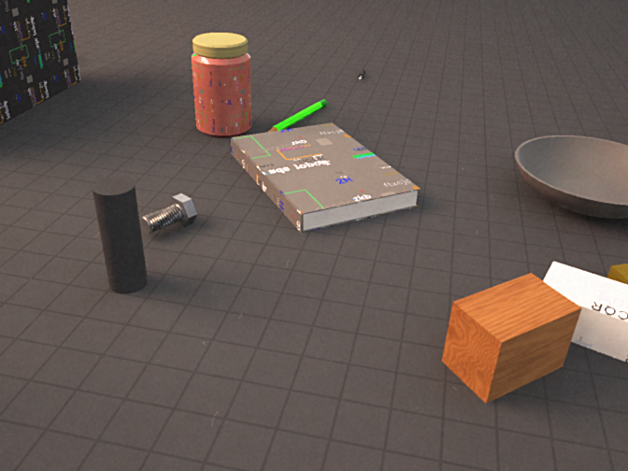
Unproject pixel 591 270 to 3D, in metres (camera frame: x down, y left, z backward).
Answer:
(0.030, -0.234, -0.507)

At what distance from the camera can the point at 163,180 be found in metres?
0.622

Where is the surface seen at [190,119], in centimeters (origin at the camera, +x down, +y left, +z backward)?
(-14.7, 15.6, -76.9)

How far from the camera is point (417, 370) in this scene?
40.0 cm

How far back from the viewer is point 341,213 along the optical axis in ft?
1.824

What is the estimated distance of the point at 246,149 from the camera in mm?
646

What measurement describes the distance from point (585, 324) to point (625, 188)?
0.915 feet

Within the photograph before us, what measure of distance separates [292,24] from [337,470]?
105.7cm

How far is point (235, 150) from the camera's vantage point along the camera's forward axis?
665 millimetres

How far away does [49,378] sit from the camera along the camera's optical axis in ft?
1.265

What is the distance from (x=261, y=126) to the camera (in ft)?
2.481

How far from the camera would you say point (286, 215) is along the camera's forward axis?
22.33 inches
